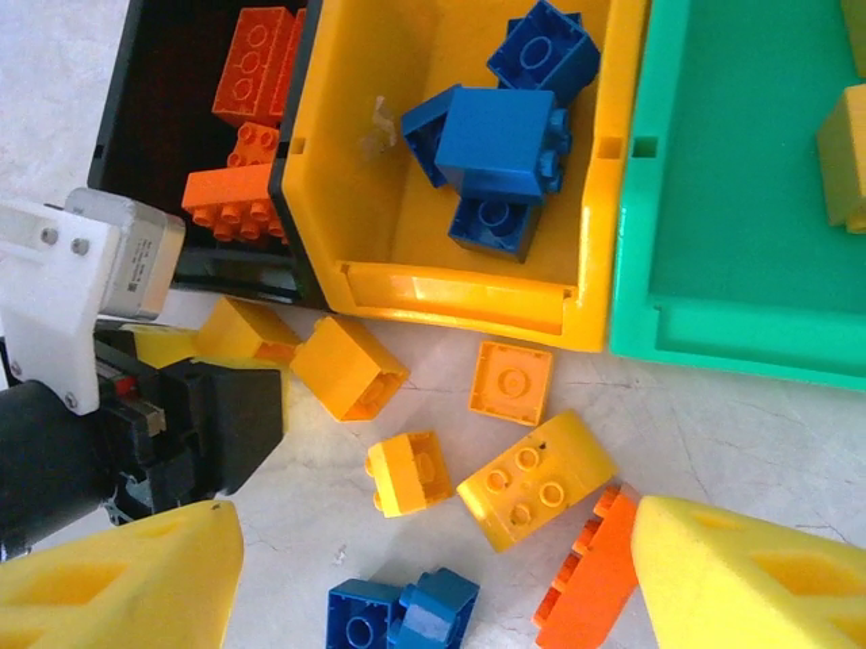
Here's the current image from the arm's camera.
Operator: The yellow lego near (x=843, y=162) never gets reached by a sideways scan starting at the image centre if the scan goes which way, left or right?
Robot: Left.
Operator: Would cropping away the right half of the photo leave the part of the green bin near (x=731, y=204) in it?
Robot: No.
